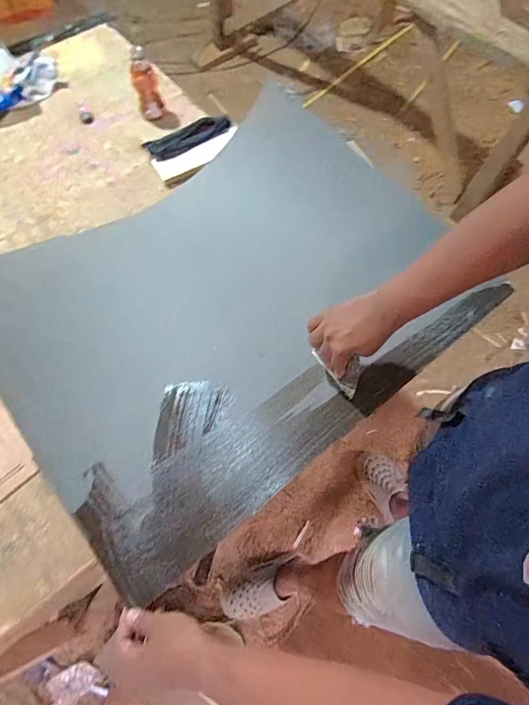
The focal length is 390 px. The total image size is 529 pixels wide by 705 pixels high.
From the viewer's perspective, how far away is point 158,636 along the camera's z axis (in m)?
0.482

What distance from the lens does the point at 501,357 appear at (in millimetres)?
1515

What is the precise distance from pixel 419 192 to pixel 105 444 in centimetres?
196.2

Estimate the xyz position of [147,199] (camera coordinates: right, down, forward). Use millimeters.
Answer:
(-260, -339, 877)

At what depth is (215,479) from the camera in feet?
1.960

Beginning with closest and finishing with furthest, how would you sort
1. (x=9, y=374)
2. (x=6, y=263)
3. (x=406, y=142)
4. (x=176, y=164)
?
1. (x=9, y=374)
2. (x=6, y=263)
3. (x=176, y=164)
4. (x=406, y=142)

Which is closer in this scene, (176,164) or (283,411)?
(283,411)

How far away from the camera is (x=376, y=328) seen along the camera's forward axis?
526 millimetres

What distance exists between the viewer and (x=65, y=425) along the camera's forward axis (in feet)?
1.993

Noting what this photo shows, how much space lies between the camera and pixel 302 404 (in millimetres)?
645

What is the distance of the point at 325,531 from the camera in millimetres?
1292

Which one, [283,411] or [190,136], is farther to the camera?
[190,136]

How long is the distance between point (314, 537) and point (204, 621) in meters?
0.406

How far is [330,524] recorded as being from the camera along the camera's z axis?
130.5 cm

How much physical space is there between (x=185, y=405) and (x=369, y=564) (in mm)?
409

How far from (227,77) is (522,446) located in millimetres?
2672

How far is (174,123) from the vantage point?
3.274 ft

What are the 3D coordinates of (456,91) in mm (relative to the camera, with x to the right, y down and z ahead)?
(1088, -1474, 2188)

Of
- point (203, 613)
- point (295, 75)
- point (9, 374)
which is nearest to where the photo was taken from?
point (9, 374)

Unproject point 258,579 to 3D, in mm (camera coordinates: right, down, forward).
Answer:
(-18, 681, 1187)

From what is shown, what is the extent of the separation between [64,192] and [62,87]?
1.296ft

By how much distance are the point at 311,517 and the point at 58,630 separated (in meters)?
0.795

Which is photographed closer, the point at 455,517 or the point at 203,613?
the point at 455,517
